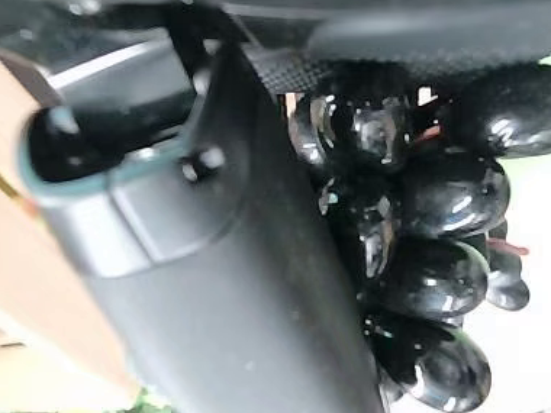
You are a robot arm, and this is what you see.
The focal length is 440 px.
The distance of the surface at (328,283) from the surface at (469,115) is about 2 in.
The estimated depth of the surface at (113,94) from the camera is 2 in.
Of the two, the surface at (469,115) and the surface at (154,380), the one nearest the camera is the surface at (154,380).
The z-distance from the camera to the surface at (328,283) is 3 in.
